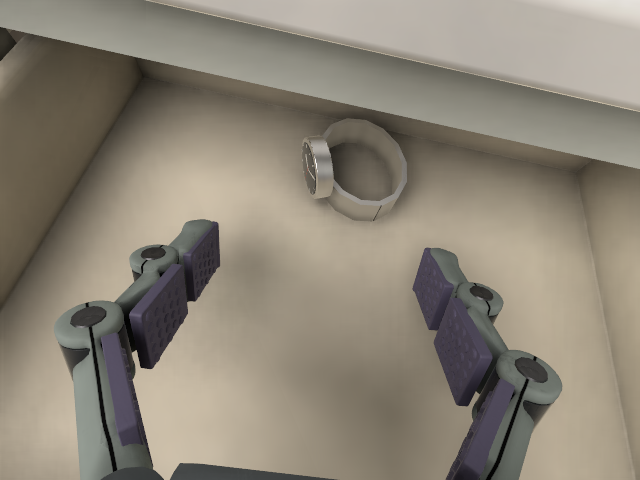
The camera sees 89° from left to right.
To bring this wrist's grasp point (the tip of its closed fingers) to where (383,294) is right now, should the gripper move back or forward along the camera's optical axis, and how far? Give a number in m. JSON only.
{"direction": "forward", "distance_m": 0.035}

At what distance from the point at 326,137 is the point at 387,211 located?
5.6 cm

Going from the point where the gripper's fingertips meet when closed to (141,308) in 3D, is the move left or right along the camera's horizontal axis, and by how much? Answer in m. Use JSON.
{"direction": "left", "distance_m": 0.049}

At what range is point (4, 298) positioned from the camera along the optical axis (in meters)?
0.153

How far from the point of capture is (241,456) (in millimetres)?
138

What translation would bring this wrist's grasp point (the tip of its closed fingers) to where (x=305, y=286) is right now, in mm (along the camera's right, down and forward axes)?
(-7, 13, 32)

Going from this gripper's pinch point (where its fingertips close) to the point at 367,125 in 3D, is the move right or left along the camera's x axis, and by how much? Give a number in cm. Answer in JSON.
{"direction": "right", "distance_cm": 3.0}

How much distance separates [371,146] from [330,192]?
5.6 centimetres

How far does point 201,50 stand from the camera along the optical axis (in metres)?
0.115

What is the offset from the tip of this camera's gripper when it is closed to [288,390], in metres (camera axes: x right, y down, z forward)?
(-0.014, 0.058, 0.011)

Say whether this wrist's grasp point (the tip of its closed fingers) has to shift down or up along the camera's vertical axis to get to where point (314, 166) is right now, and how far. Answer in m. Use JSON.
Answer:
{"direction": "up", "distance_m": 0.049}

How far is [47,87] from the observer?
152 millimetres

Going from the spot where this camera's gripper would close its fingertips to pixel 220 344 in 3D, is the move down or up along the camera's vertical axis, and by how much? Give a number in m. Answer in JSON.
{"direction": "down", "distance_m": 0.039}

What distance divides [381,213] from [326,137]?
0.180 ft

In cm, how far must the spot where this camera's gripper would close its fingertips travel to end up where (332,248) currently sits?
4.4

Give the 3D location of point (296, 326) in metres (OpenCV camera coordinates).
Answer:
(-0.012, 0.043, 0.163)

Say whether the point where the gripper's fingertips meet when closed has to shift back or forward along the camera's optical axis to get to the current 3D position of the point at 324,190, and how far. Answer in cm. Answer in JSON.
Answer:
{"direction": "forward", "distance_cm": 3.6}

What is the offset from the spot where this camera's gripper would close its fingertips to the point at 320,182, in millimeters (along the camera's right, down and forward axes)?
(1, -41, 31)

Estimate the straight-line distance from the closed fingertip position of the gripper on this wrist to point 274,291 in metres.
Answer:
0.040

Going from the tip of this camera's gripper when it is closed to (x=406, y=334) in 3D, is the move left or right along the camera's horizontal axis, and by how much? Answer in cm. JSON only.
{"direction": "right", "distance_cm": 4.5}
